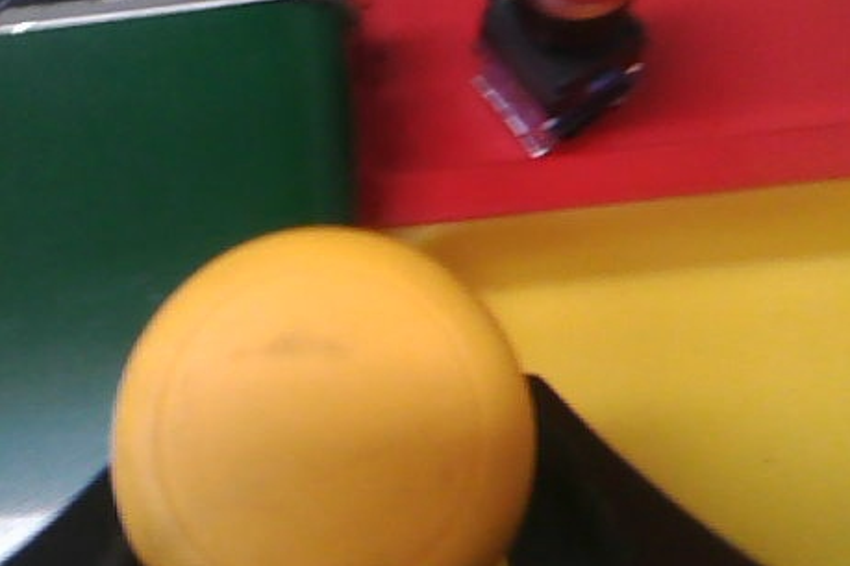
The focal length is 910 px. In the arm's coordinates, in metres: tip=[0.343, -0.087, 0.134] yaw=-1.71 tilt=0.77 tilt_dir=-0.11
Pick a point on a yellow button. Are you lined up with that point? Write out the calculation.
Yellow button: at (323, 465)
Going straight down, the gripper lands at: (371, 454)
Error right in the image ≈ -0.003 m
Error up in the image ≈ -0.006 m
Image right, in the arm's axes = (cos(yaw), sin(yaw)) = (cos(-1.71), sin(-1.71)) = (-0.139, -0.990)
Image up, in the arm's axes = (-sin(yaw), cos(yaw)) = (0.990, -0.139)
Move = error right × image right + error up × image up = -0.003 × (-0.139, -0.990) + (-0.006) × (0.990, -0.139) = (-0.006, 0.004) m
New position = tip + move = (0.343, -0.087) + (-0.006, 0.004) = (0.337, -0.083) m
Distance to move = √((-0.006)² + 0.004²) = 0.007 m
Lined up (within 0.02 m)? 0.007 < 0.02, so yes
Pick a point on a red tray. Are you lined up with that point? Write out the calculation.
Red tray: at (795, 63)
Going straight down, the gripper lands at: (371, 454)
Error right in the image ≈ 0.121 m
Error up in the image ≈ 0.123 m
Image right, in the arm's axes = (cos(yaw), sin(yaw)) = (cos(-1.71), sin(-1.71)) = (-0.139, -0.990)
Image up, in the arm's axes = (-sin(yaw), cos(yaw)) = (0.990, -0.139)
Move = error right × image right + error up × image up = 0.121 × (-0.139, -0.990) + 0.123 × (0.990, -0.139) = (0.105, -0.137) m
New position = tip + move = (0.343, -0.087) + (0.105, -0.137) = (0.448, -0.224) m
Distance to move = √(0.105² + (-0.137)²) = 0.173 m
Lined up (within 0.02 m)? 0.173 ≥ 0.02, so no
